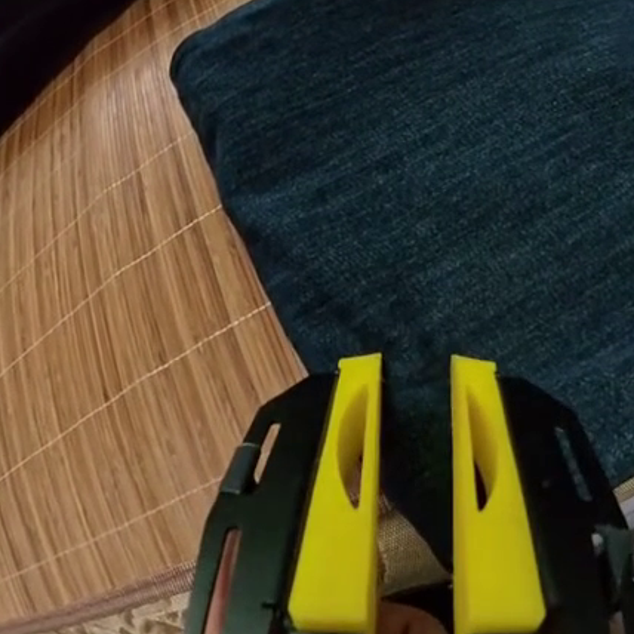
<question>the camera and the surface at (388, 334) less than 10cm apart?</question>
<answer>nope</answer>
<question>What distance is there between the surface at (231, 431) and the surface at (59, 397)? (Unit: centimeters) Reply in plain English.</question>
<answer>Between the surface at (231, 431) and the surface at (59, 397), the distance is 15.3cm.</answer>
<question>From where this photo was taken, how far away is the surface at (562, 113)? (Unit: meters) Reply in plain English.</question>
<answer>The range from the camera to the surface at (562, 113) is 0.195m.</answer>
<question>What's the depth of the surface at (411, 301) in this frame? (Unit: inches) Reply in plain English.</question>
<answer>Looking through the camera, the surface at (411, 301) is about 7.7in away.</answer>
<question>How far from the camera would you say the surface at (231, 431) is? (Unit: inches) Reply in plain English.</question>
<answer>The surface at (231, 431) appears at a camera distance of 9.1in.</answer>
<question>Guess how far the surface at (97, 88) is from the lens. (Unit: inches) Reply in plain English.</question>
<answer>Measured from the camera, the surface at (97, 88) is 14.2in away.</answer>
